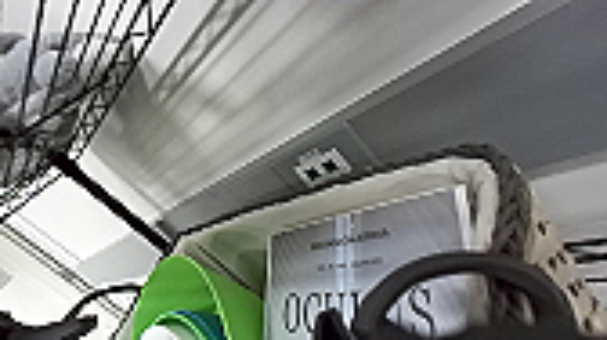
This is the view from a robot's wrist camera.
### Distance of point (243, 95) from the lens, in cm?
39.9 centimeters

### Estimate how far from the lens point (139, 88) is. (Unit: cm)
48.0 centimeters

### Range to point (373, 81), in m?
0.311 meters

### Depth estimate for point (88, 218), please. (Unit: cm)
93.5 centimeters

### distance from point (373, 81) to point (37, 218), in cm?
138.3 centimeters

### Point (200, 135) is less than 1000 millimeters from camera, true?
yes

